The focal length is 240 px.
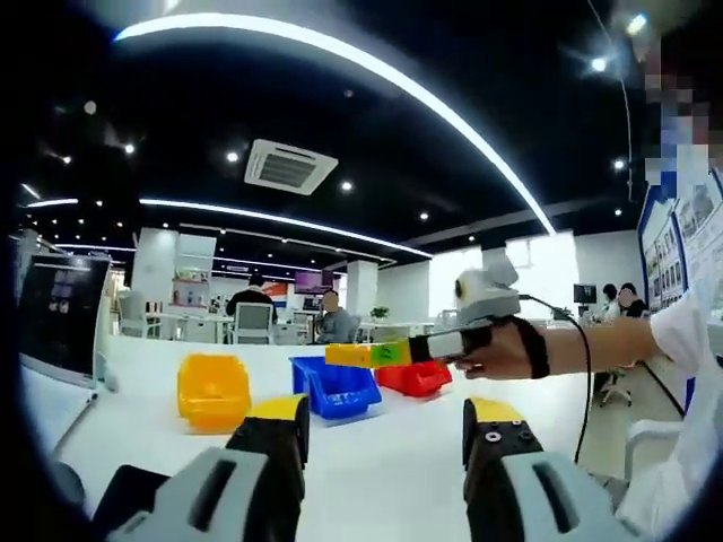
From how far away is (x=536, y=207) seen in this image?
9.570 feet

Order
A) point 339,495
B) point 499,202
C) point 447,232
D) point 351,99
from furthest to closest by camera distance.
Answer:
point 447,232
point 499,202
point 351,99
point 339,495

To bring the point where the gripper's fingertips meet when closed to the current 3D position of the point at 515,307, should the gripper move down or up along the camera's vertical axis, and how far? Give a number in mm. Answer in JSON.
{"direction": "up", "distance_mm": 33}

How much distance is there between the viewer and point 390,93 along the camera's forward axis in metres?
1.618

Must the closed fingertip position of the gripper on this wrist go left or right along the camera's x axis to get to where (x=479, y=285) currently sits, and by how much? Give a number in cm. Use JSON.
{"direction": "right", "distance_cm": 11.4}

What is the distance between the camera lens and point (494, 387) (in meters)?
0.507

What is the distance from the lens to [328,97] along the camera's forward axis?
5.366ft

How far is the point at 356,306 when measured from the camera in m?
6.041

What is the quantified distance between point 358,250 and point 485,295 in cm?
564.7

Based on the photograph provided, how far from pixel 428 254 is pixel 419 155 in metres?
3.414

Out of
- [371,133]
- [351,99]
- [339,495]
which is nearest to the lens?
[339,495]

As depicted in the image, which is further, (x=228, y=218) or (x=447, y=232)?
(x=447, y=232)

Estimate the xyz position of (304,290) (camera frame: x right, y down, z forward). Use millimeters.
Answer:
(-1130, -18, 3527)

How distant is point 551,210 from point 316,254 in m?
5.392

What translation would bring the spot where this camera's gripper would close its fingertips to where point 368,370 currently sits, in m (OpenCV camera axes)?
(-0.015, 0.093, 0.294)

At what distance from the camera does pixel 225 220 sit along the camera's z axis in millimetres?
3914

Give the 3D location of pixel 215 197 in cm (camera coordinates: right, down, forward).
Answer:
(-261.9, -152.3, 294.3)

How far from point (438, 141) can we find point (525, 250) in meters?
3.220

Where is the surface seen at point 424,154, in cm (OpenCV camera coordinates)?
(56.2, -169.8, 255.3)

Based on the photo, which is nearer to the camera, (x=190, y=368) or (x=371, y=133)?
(x=190, y=368)

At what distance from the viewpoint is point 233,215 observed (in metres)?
3.716

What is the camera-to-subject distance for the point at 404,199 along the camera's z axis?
3.718 meters

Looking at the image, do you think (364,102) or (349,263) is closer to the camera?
(364,102)

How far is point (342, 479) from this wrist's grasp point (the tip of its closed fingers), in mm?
167

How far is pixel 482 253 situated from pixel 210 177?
214.75 inches

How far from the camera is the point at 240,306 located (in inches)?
90.67

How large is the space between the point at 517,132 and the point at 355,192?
98.89 inches
